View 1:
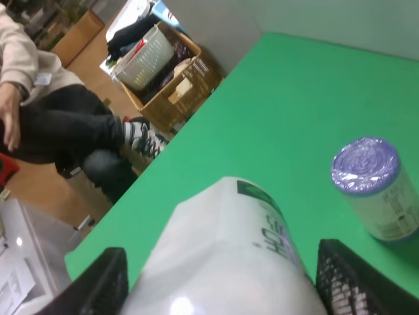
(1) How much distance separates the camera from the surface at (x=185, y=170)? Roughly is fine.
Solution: 72 centimeters
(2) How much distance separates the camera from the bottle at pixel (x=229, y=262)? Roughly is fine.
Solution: 11 centimeters
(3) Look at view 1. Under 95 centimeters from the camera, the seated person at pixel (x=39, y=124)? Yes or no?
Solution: no
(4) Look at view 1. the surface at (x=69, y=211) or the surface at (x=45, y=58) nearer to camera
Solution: the surface at (x=45, y=58)
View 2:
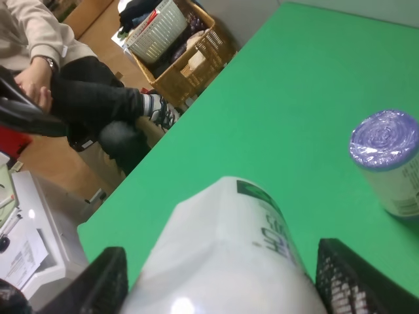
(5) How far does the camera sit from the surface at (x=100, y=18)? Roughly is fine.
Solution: 352 centimeters
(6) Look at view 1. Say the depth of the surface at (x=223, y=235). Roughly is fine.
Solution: 12 centimeters
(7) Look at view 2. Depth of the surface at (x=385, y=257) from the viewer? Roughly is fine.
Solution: 43 centimeters
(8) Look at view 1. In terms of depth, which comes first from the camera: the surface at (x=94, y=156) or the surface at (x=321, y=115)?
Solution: the surface at (x=321, y=115)
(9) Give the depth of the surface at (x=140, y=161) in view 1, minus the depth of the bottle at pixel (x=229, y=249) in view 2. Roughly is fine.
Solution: 132 centimeters
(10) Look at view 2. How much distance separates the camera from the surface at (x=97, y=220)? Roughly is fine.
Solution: 76 centimeters
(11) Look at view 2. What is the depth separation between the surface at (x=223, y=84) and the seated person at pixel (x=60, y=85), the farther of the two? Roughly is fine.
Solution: 45 centimeters
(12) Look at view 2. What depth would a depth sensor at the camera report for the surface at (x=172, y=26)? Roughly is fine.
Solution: 135 centimeters
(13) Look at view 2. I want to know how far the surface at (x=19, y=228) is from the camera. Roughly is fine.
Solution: 140 centimeters
